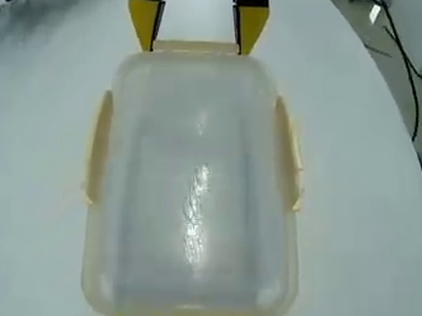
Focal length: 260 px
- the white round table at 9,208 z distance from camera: 19.8 centimeters
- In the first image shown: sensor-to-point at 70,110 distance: 25.7 centimeters
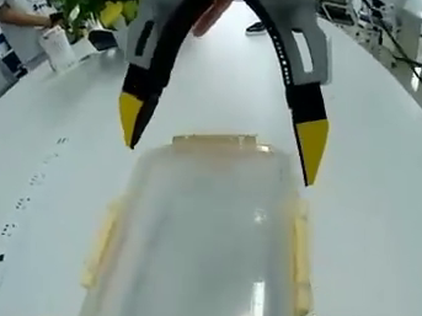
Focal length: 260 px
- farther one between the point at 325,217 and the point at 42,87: the point at 42,87
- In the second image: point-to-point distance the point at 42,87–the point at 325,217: 76.5 centimeters
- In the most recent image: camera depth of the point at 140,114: 17.6 centimeters
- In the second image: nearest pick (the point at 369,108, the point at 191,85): the point at 369,108
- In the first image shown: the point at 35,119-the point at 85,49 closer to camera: the point at 35,119
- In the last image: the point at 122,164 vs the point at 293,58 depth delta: 15.8 centimeters
